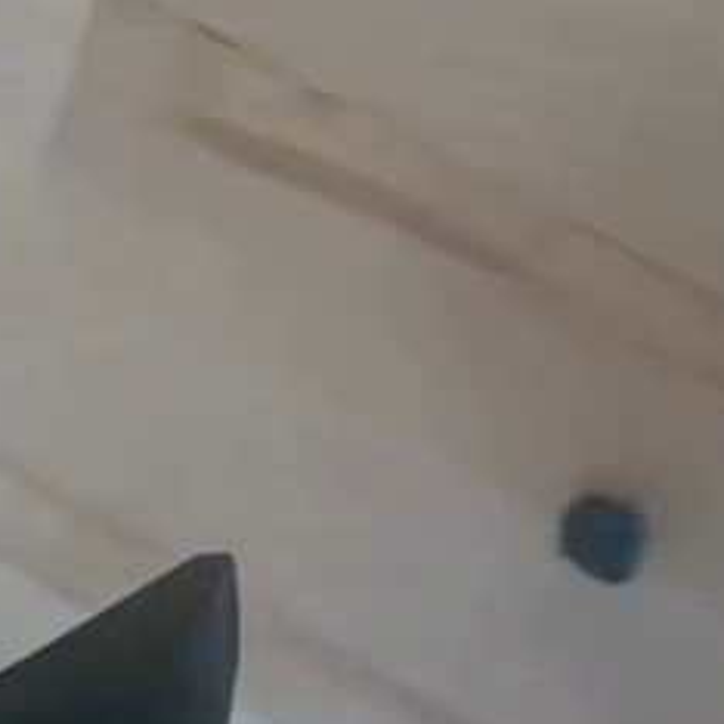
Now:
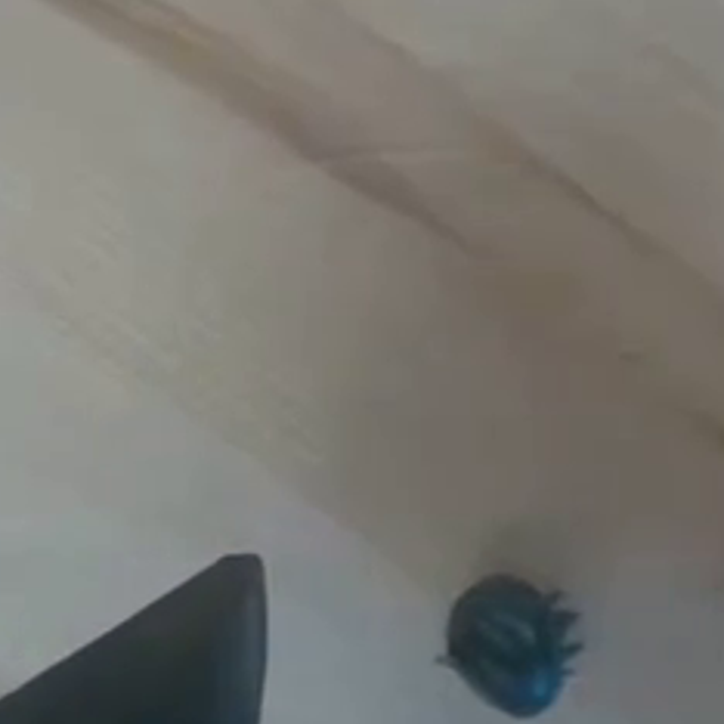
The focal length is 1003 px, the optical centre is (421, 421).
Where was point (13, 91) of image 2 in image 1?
[243, 228]
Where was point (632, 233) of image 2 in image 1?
[641, 260]
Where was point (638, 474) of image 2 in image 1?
[671, 415]
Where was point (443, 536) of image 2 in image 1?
[548, 473]
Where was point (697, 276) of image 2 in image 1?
[688, 282]
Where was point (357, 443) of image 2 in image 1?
[484, 419]
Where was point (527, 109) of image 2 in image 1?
[562, 193]
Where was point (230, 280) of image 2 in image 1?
[390, 325]
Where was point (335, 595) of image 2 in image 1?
[483, 522]
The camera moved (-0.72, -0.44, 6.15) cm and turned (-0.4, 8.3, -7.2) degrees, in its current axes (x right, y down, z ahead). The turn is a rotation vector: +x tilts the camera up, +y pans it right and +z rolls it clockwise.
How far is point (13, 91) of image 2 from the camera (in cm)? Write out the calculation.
Same point in image 1: (243, 228)
Lens distortion: small
Corrected for the turn = (243, 228) rotated by (0.4, -8.3, 7.2) degrees = (116, 183)
Disparity in x = 116 - 13 = 103 px
Pixels from centre = 116 - 421 = -305 px
Depth = (focal length * move right - pixels from centre * move ahead) / disparity = (1003 * (-0.72) - (-305) * 6.15) / 103 = (-722.16 - (-1875.75)) / 103 = 1153.59 / 103 = 11.2 cm
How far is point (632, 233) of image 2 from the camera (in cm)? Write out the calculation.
Same point in image 1: (641, 260)
Lens distortion: small
Corrected for the turn = (641, 260) rotated by (0.4, -8.3, 7.2) degrees = (511, 276)
Disparity in x = 511 - 632 = -121 px
Pixels from centre = 511 - 421 = 90 px
Depth = (focal length * move right - pixels from centre * move ahead) / disparity = (1003 * (-0.72) - 90 * 6.15) / (-121) = (-722.16 - 553.5) / (-121) = -1275.66 / (-121) = 10.5 cm
